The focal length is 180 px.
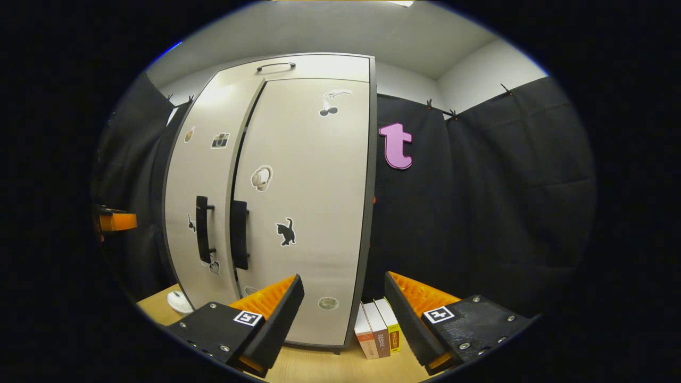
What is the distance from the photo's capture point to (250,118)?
281 mm

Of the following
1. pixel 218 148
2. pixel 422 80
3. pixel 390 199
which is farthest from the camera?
pixel 422 80

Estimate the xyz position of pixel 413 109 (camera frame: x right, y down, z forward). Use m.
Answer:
(0.393, -0.538, 0.759)

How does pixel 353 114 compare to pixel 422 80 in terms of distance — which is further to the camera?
pixel 422 80

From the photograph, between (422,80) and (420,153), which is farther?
(422,80)

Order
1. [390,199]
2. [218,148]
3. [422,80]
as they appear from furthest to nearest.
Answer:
[422,80] > [390,199] > [218,148]

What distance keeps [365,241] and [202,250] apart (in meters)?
0.291

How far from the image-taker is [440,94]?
107.0 cm

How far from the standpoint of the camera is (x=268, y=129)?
0.923 ft

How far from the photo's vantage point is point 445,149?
2.463ft

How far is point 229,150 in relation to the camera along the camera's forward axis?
253 millimetres

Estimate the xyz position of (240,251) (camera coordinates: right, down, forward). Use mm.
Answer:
(-170, 108, 235)

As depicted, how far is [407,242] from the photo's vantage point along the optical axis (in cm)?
68.5

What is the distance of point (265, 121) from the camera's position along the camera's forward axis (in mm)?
282

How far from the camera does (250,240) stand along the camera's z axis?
0.270 m

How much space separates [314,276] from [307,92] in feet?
1.372

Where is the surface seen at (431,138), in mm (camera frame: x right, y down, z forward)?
(465, -336, 745)

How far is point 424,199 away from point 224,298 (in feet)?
2.713

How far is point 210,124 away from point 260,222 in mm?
267

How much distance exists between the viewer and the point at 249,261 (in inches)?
10.53

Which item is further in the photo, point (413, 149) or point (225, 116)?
point (413, 149)

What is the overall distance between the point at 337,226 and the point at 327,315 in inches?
9.13

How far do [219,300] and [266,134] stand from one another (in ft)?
1.362
